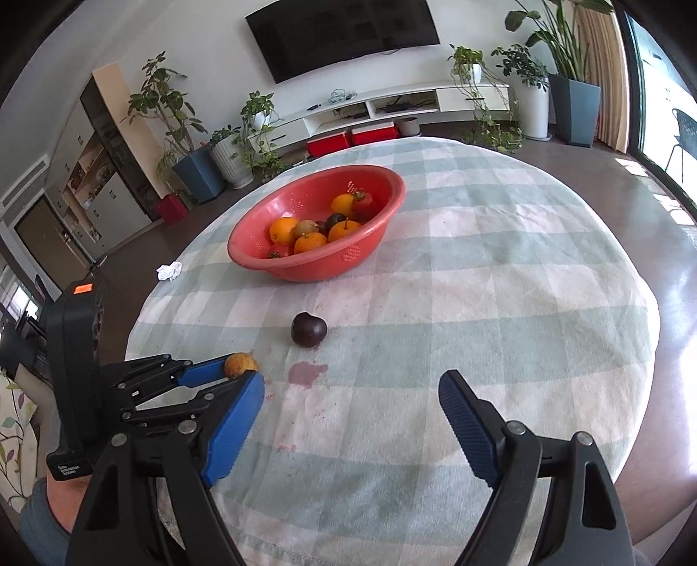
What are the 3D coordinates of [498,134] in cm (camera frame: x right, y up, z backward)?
(98.6, 111.3, -130.9)

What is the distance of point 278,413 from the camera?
0.625 ft

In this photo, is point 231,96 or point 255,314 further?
point 231,96

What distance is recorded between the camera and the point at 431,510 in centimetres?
11.5

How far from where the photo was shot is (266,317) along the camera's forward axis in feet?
0.860

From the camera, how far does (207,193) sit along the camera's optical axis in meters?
2.236

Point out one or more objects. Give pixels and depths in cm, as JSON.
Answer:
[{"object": "round table", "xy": [523, 261], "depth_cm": 20.6}]

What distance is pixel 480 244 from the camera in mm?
237

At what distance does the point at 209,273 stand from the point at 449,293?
0.324 m

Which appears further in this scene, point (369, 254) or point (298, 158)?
point (298, 158)

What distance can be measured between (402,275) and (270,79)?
2.408 meters

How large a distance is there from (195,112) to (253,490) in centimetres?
292.6

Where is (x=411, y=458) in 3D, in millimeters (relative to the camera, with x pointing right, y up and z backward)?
(38, -96, -142)

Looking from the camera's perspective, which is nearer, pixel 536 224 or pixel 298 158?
pixel 536 224

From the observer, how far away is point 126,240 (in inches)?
118.64

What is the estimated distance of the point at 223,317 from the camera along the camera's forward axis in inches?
11.15

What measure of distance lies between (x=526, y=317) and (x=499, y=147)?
68.08 inches

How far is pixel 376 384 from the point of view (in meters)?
0.184
